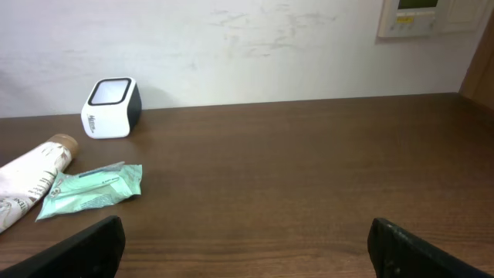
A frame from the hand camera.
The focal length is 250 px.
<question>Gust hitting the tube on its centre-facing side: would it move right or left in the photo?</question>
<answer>left</answer>
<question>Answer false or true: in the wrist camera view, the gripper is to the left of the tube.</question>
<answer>false</answer>
